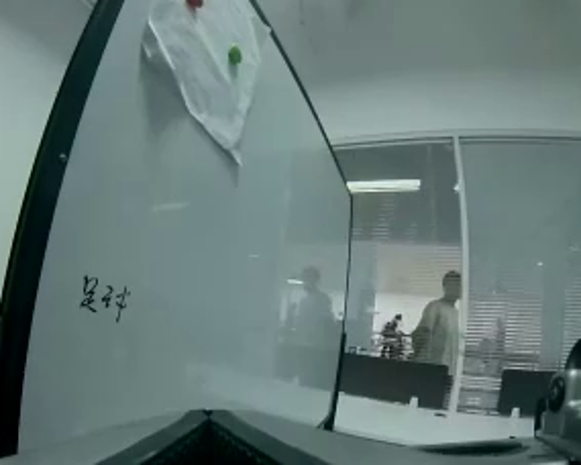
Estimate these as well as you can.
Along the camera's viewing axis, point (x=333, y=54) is 254.7cm out.
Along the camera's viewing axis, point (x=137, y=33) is 22.6cm out.
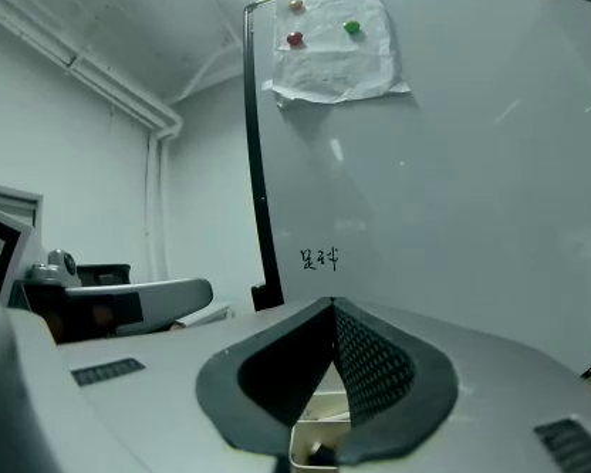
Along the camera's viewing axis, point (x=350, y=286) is 26.3cm out.
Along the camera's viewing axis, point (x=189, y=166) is 240.5cm out.
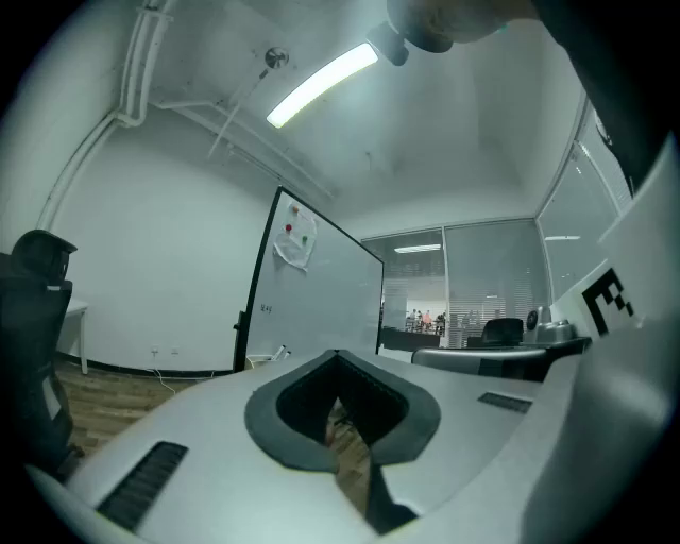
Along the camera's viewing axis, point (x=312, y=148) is 217.5cm out.
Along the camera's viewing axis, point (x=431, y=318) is 171.9cm out.
